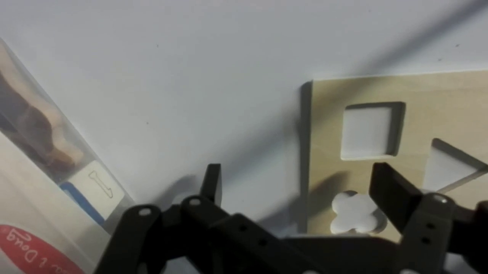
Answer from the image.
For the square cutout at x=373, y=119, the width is four centimetres.
